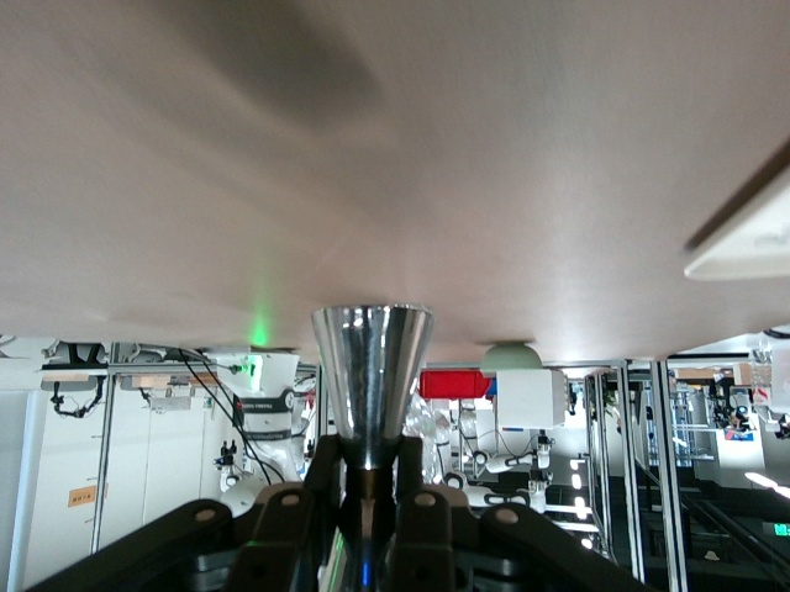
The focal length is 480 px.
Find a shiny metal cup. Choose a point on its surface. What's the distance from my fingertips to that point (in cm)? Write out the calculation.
Where the fingertips would meet: pixel (368, 482), depth ≈ 16.4 cm
Shiny metal cup: pixel (372, 345), depth ≈ 14.1 cm
Ahead = object depth − fingertip depth = 14.1 − 16.4 = -2.3 cm
Right of the fingertips ≈ 0.2 cm
Down from the fingertips ≈ -4.9 cm
Total distance = √(ahead² + right² + down²) = √((-2.3)² + 0.2² + (-4.9)²) = 5.4 cm
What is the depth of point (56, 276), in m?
0.372
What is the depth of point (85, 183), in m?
0.203
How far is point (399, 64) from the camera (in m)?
0.131
